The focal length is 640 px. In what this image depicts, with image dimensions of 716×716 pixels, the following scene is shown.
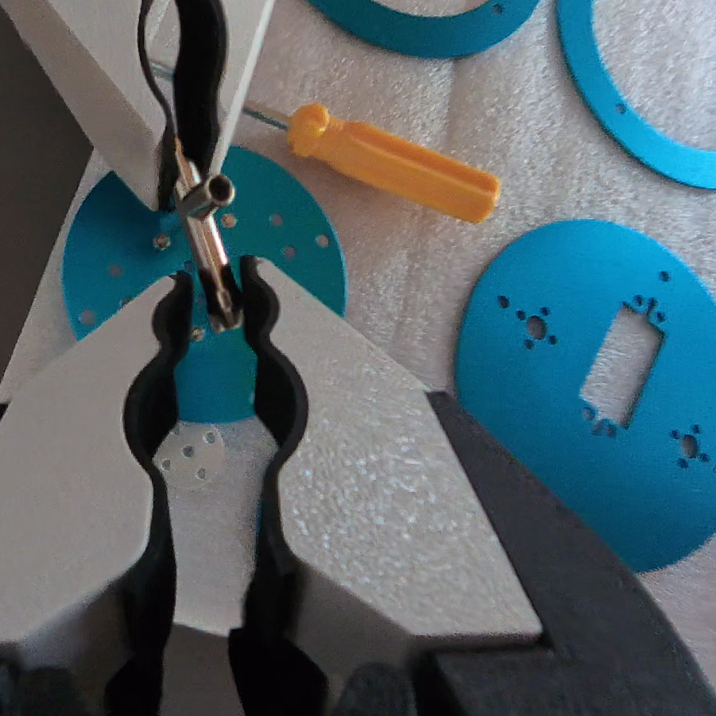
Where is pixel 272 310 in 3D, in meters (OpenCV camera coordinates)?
(-0.017, -0.009, 0.117)

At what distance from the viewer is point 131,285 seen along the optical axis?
160mm

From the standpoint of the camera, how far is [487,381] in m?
0.22

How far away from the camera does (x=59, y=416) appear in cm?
8.5

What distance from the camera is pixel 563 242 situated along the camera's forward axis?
9.52 inches

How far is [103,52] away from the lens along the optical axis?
0.11 metres

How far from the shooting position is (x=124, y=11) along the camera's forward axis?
106 millimetres

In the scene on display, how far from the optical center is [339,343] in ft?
0.36

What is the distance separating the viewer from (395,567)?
74mm

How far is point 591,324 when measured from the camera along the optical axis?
0.24 metres
